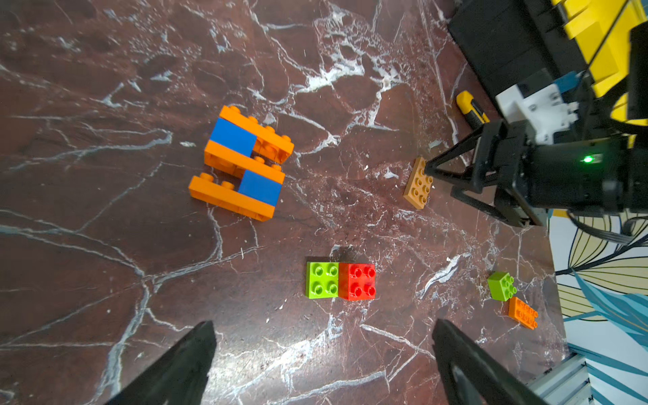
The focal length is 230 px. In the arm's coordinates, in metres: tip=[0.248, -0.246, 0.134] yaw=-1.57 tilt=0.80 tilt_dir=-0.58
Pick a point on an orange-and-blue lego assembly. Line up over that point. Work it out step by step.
Orange-and-blue lego assembly: at (239, 138)
Spot straight below the gripper: (253, 285)
Offset right in the image: about -0.023 m
Offset up in the image: about 0.113 m
Image right, in the arm's axes = (cos(yaw), sin(yaw)) = (cos(-1.57), sin(-1.57)) = (0.001, -1.000)
Image up, in the arm's axes = (-sin(yaw), cos(yaw)) = (1.000, 0.001)
Move = offset right * image right + offset up * image up = -0.023 * (0.001, -1.000) + 0.113 * (1.000, 0.001) = (0.113, 0.023) m
Target = tip + move = (0.248, -0.246) + (0.113, 0.023) = (0.361, -0.223) m
Length of the move = sqrt(0.113^2 + 0.023^2) = 0.115 m
Lined up already (within 0.02 m)? 0.115 >= 0.02, so no
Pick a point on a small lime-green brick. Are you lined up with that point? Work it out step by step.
Small lime-green brick: at (322, 276)
Spot straight below the gripper: (253, 285)
Offset right in the image: about 0.064 m
Offset up in the image: about 0.005 m
Image right, in the arm's axes = (cos(yaw), sin(yaw)) = (cos(-1.57), sin(-1.57)) = (0.001, -1.000)
Image up, in the arm's axes = (-sin(yaw), cos(yaw)) = (1.000, 0.001)
Move = offset right * image right + offset up * image up = 0.064 * (0.001, -1.000) + 0.005 * (1.000, 0.001) = (0.005, -0.064) m
Target = tip + move = (0.248, -0.246) + (0.005, -0.064) = (0.253, -0.310) m
Length of the move = sqrt(0.005^2 + (-0.064)^2) = 0.064 m
Lined up (within 0.02 m)? 0.064 >= 0.02, so no
